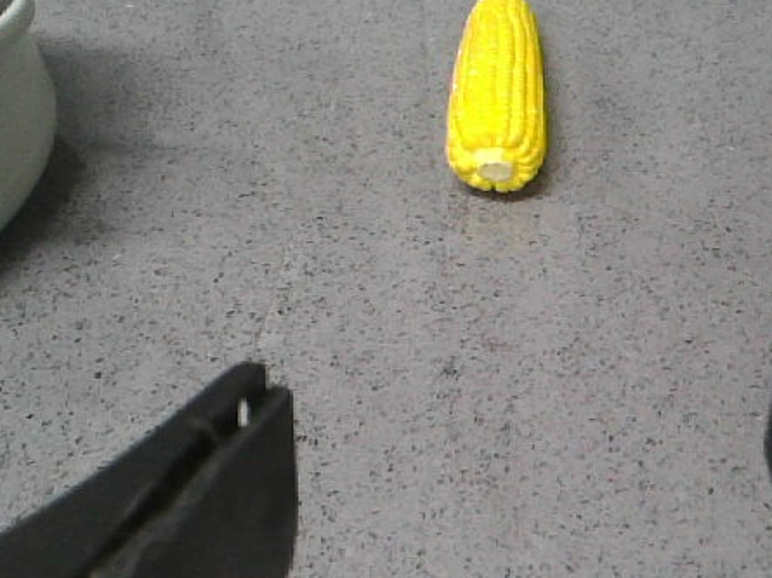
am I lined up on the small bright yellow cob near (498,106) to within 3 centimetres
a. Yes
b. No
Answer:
b
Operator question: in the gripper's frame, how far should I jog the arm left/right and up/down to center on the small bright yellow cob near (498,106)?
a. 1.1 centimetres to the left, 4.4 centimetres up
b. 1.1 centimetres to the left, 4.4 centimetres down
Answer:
b
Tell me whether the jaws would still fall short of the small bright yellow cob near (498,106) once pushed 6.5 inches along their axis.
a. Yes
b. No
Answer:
a
